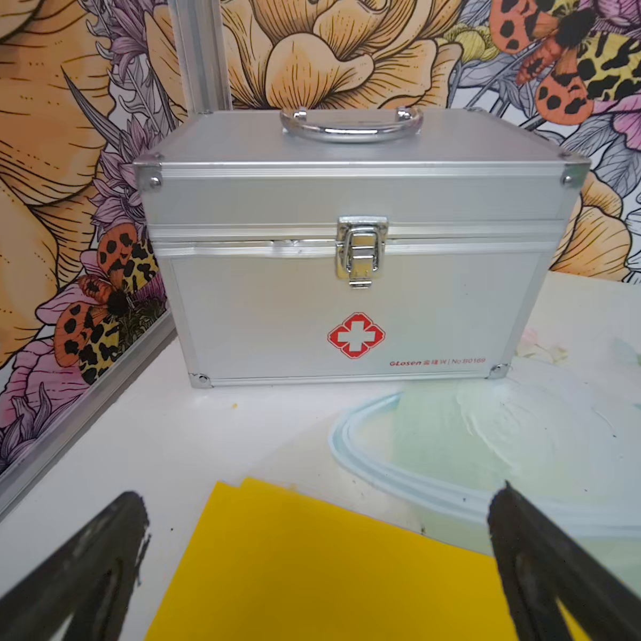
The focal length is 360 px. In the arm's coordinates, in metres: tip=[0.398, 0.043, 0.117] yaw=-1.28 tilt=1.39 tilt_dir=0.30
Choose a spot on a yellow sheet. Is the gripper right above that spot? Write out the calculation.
Yellow sheet: at (292, 568)
Going straight down, the gripper lands at: (322, 640)
Offset right in the picture ≈ -0.015 m
Offset up in the picture ≈ 0.026 m
Picture right, in the arm's axes = (cos(yaw), sin(yaw)) = (cos(-1.28), sin(-1.28)) = (0.287, -0.958)
Picture up, in the arm's axes = (-sin(yaw), cos(yaw)) = (0.958, 0.287)
Move = offset right × picture right + offset up × picture up = -0.015 × (0.287, -0.958) + 0.026 × (0.958, 0.287) = (0.021, 0.022) m
Goal = tip + move = (0.398, 0.043) + (0.021, 0.022) = (0.419, 0.065) m
Length of the move = √(0.021² + 0.022²) = 0.030 m
Lined up (within 0.02 m)? 0.030 ≥ 0.02, so no
